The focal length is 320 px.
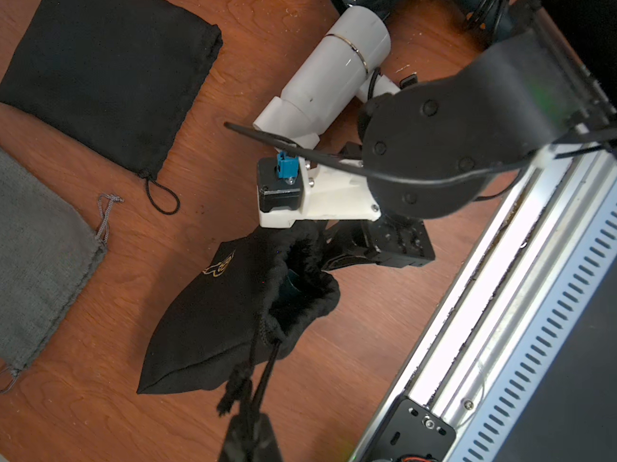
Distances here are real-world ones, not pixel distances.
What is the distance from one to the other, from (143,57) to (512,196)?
1.562ft

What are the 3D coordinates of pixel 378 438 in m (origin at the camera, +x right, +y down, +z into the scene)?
(0.077, 0.226, 0.385)

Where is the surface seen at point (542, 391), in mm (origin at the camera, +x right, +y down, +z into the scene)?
(260, 172, 412)

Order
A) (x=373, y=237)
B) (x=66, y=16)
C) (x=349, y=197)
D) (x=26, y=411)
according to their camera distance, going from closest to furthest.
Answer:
(x=349, y=197)
(x=373, y=237)
(x=26, y=411)
(x=66, y=16)

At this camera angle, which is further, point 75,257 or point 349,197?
point 75,257

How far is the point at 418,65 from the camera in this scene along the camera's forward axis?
425mm

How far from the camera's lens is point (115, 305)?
14.44 inches

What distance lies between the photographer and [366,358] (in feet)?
1.300

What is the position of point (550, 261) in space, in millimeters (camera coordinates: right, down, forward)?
(271, 34, 424)

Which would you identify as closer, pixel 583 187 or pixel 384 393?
pixel 384 393

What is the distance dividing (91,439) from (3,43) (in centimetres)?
51.2

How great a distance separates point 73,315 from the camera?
0.361 m

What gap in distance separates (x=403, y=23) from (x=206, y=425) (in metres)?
0.520

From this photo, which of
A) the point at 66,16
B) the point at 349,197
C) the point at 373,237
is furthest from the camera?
the point at 66,16

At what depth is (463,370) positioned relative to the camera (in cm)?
40.6

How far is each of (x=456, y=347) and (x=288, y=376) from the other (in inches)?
7.87

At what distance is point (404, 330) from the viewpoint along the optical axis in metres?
0.404

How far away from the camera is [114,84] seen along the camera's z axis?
14.78 inches

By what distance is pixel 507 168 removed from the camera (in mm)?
164

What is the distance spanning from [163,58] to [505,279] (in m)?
0.483

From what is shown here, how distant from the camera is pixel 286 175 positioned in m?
0.230

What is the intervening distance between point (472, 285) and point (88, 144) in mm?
499

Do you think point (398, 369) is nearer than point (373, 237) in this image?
No
